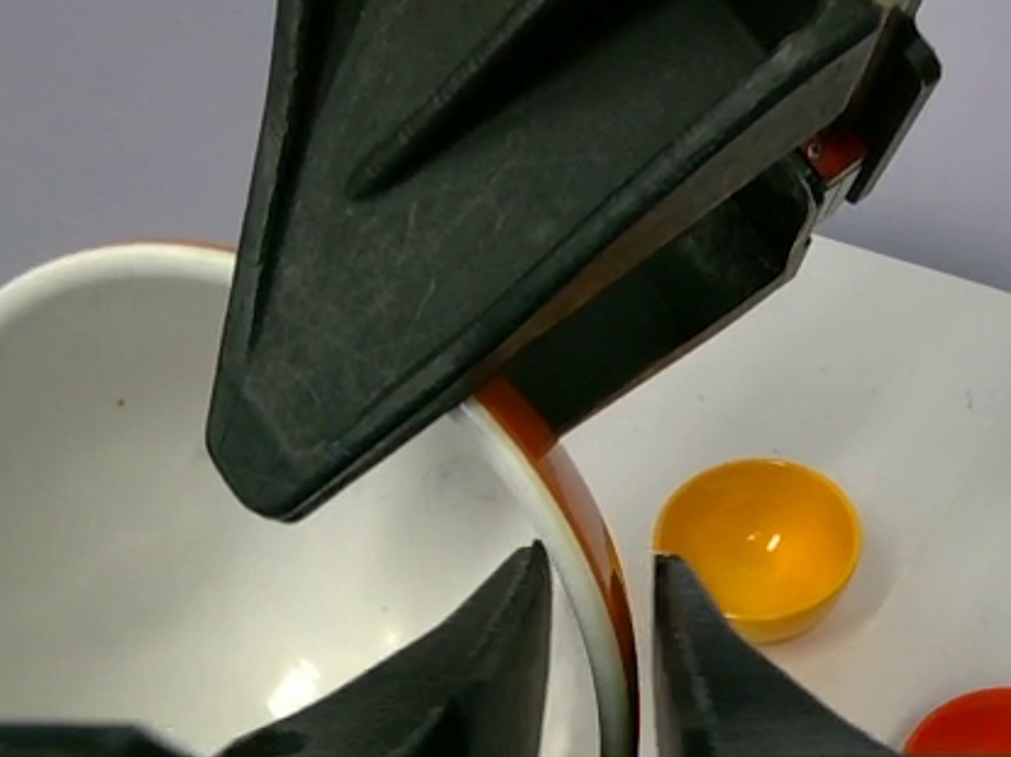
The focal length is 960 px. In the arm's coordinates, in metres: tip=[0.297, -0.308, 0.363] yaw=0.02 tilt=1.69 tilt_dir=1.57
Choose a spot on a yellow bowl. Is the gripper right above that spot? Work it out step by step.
Yellow bowl: at (770, 533)
Where the gripper would land: (600, 573)
Offset right in the image ≈ 0.037 m
Offset up in the image ≈ 0.281 m
Image right, in the arm's axes = (cos(yaw), sin(yaw)) = (cos(0.02), sin(0.02)) = (1.000, 0.020)
Image up, in the arm's axes = (-sin(yaw), cos(yaw)) = (-0.020, 1.000)
Move = offset right × image right + offset up × image up = 0.037 × (1.000, 0.020) + 0.281 × (-0.020, 1.000) = (0.031, 0.282) m
Goal = tip + move = (0.297, -0.308) + (0.031, 0.282) = (0.328, -0.026) m
Length of the move = √(0.031² + 0.282²) = 0.284 m
Lined up (within 0.02 m)? 0.284 ≥ 0.02, so no
